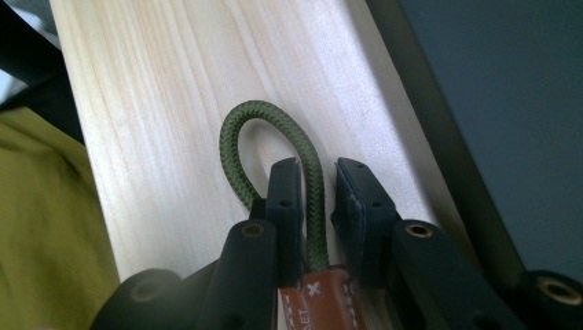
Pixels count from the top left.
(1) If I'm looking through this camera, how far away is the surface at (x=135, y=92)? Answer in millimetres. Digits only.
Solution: 131
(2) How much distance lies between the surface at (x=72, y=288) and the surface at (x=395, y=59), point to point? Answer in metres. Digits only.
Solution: 0.198
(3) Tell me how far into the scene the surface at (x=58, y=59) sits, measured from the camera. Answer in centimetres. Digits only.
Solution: 34.0
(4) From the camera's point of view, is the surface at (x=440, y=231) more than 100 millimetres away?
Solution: no
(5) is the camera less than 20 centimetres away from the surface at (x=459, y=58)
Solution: yes
